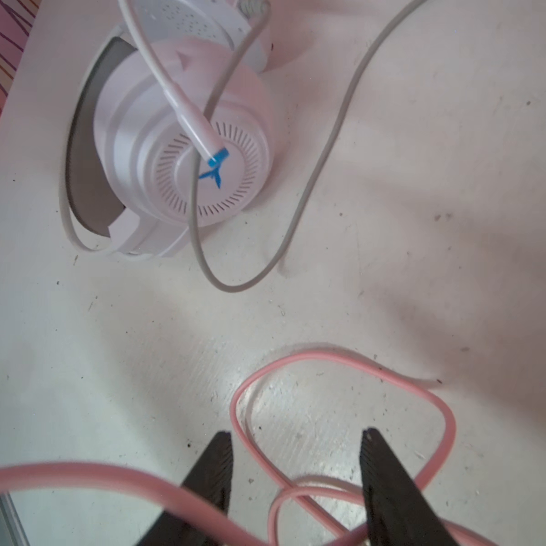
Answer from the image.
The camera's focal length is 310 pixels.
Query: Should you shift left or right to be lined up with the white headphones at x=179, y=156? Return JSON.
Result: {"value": "left"}
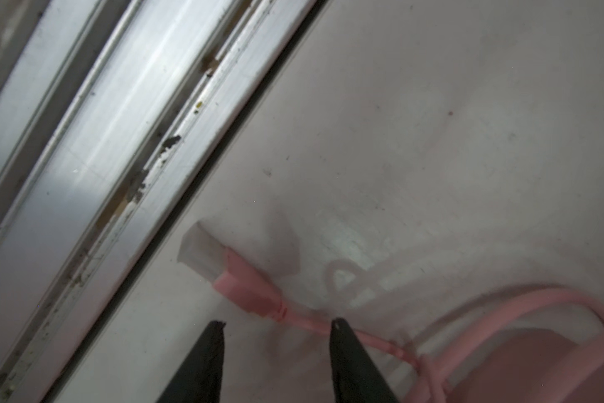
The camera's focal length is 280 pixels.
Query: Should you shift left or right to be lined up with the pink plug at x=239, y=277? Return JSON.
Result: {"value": "left"}
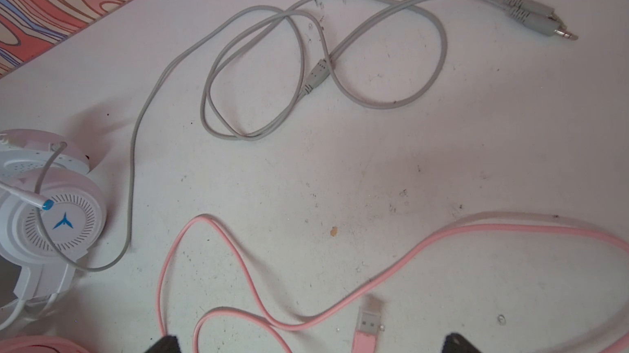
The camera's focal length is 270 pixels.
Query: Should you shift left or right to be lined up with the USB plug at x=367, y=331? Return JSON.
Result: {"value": "right"}
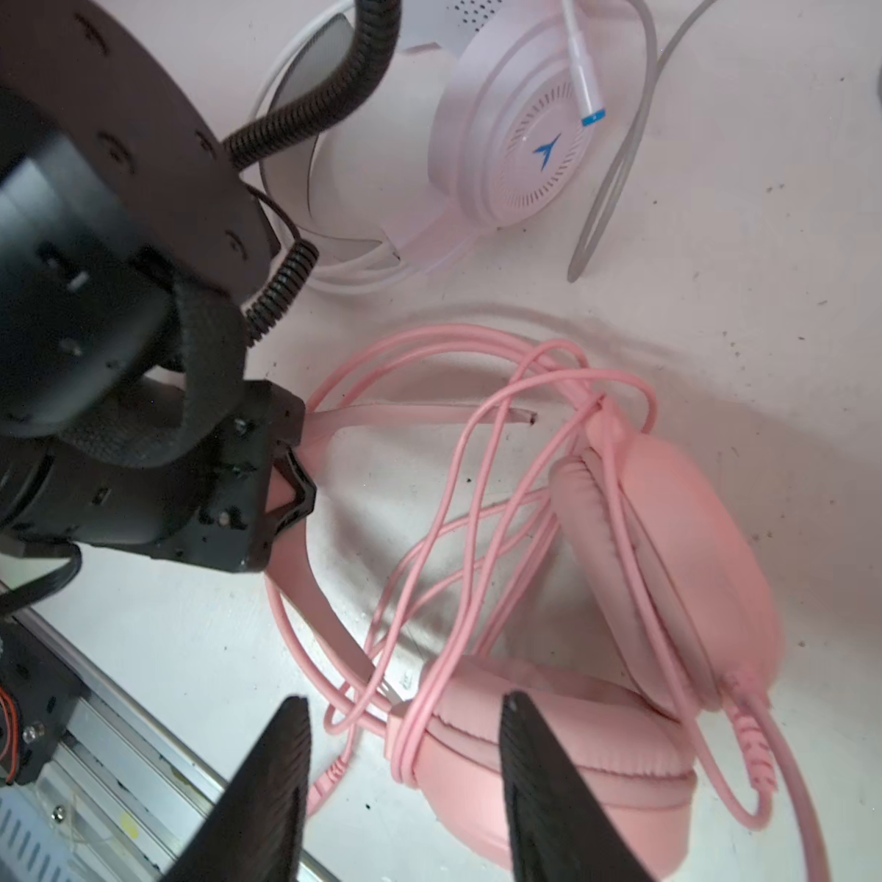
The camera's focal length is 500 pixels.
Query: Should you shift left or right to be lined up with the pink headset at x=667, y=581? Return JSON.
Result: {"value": "right"}
